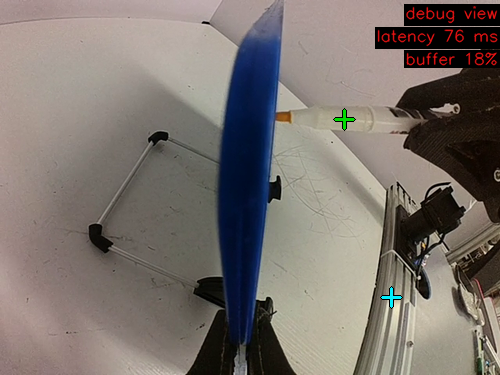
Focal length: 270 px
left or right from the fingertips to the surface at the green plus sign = right
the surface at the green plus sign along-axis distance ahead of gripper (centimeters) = 2.3
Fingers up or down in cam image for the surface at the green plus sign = up
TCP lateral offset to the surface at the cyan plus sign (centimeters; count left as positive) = -23.3
